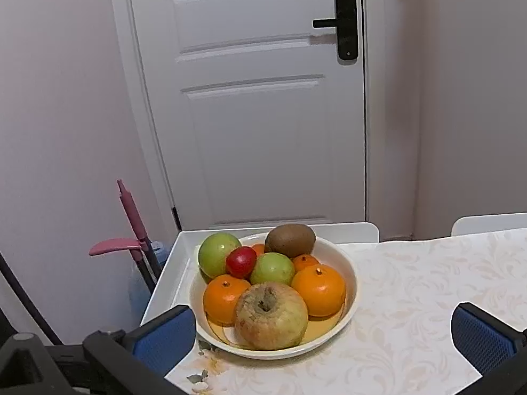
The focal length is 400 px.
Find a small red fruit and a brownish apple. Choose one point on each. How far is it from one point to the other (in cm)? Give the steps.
Small red fruit: pixel (242, 260), depth ≈ 42.1 cm
Brownish apple: pixel (271, 316), depth ≈ 35.8 cm
Difference in the image plane ≈ 6.0 cm
Depth difference = 42.1 - 35.8 = 6.3 cm
Straight-line distance = √(difference in the image plane² + depth difference²) = √(6.0² + 6.3²) = 8.7 cm
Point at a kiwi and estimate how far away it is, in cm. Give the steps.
Position in the image: (290, 239)
Edges: (268, 233), (314, 246)
Span in the image = √((314 - 268)² + (246 - 233)²) = 48 px
Real span ≈ 5.7 cm
Depth = focal length · real span / span in the image = 400 · 5.7 / 48 = 47.5 cm
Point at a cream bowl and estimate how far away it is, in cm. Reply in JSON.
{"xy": [345, 312], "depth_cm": 41.4}
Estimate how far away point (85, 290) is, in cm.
92.3
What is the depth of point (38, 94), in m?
0.728
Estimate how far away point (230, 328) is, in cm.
41.6
